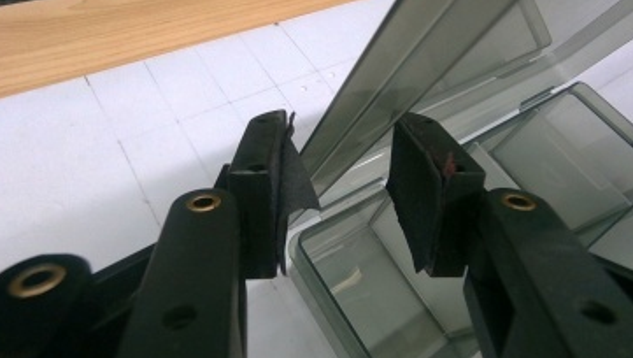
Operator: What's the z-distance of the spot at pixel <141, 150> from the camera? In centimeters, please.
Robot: The depth is 19.2cm.
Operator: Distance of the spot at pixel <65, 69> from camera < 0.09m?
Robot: No.
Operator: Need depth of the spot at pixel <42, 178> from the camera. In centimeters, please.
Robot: I'd say 17.7cm.
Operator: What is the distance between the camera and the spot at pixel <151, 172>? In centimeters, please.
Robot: The spot at pixel <151, 172> sits about 18.7cm away.
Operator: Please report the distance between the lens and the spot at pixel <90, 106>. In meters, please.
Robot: Around 0.200m.
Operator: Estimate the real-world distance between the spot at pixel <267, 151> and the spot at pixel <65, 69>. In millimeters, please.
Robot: They're about 211mm apart.
